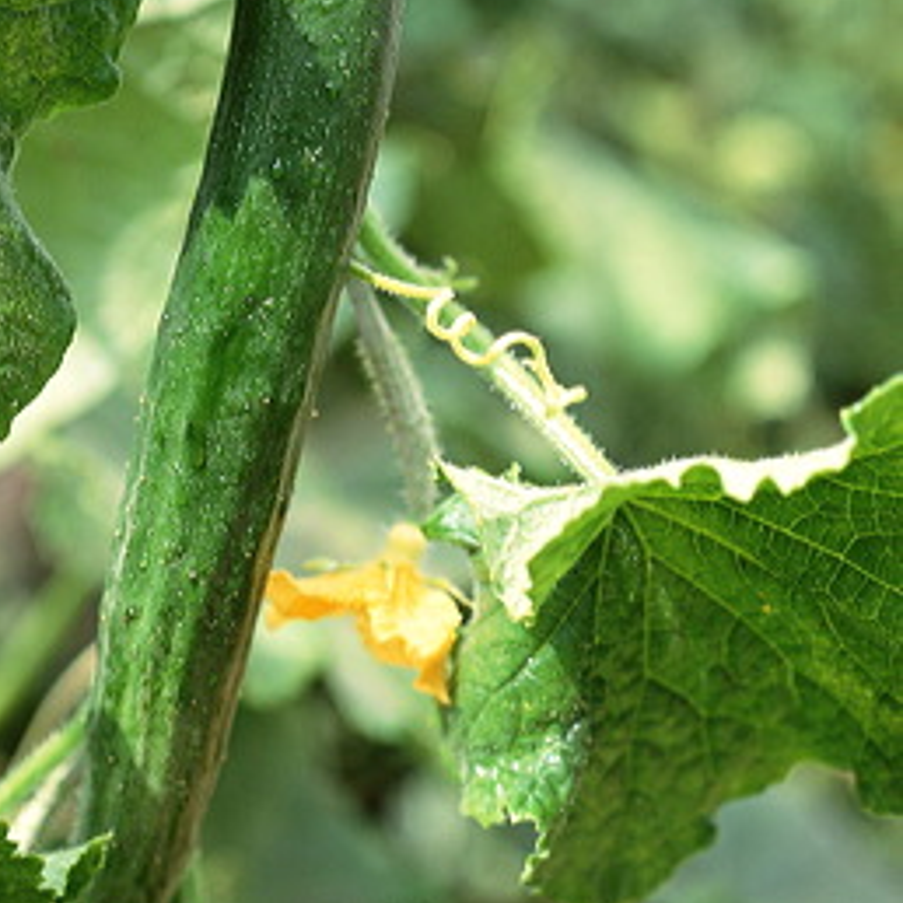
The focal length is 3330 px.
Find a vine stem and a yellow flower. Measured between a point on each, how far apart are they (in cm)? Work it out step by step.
Vine stem: pixel (488, 355), depth ≈ 57.9 cm
Yellow flower: pixel (379, 607), depth ≈ 59.4 cm
Gap in the image plane ≈ 4.9 cm
Depth gap = 59.4 - 57.9 = 1.5 cm
Distance = √(gap in the image plane² + depth gap²) = √(4.9² + 1.5²) = 5.1 cm
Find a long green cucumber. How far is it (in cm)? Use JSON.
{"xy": [246, 267], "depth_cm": 55.5}
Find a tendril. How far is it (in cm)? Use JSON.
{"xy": [495, 348], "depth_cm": 57.7}
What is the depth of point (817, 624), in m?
0.59
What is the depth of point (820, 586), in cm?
57.7
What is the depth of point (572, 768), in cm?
58.9
